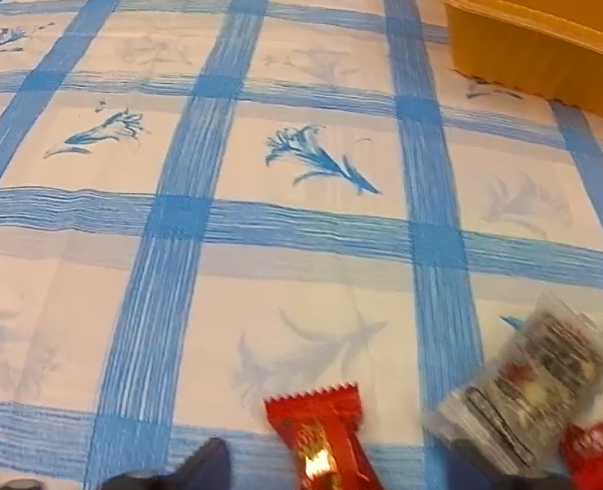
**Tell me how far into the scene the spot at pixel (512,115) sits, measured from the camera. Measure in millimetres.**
Around 334 mm

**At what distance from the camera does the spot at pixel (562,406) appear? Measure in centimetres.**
Around 17.6 cm

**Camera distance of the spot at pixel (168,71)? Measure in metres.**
Around 0.327 m

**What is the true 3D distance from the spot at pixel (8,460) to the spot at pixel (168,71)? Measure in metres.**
Around 0.245 m

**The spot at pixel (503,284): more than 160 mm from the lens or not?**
Yes

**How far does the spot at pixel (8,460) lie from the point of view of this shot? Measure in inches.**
Around 6.5 in

